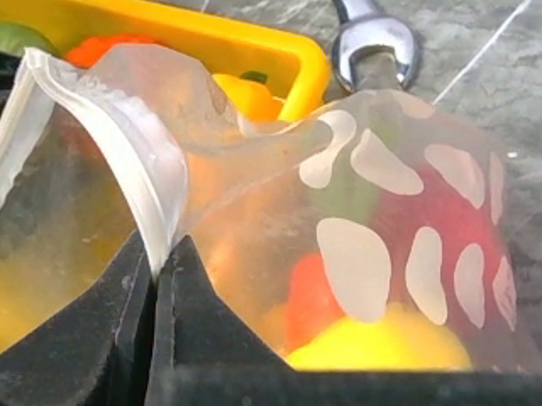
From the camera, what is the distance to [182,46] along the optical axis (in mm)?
414

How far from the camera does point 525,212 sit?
1.180 ft

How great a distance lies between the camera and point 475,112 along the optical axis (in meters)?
0.384

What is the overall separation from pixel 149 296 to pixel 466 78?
31.8 centimetres

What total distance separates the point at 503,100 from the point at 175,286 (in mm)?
307

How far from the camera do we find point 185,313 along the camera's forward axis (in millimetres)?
98

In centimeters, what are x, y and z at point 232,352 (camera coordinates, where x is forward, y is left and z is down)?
(8.5, 0.5, 1.7)

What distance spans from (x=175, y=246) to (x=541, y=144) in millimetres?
280

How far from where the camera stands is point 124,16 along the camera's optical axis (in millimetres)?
422

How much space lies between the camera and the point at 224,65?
0.406 metres

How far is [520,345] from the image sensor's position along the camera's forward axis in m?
0.334

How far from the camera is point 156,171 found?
5.35 inches

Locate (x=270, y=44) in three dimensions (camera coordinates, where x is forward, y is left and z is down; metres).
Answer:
(0.369, 0.001, -0.080)

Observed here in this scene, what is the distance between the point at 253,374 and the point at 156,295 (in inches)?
2.95

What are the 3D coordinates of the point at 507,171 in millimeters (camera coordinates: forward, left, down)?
(368, -112, -16)

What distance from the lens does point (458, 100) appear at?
1.275 ft
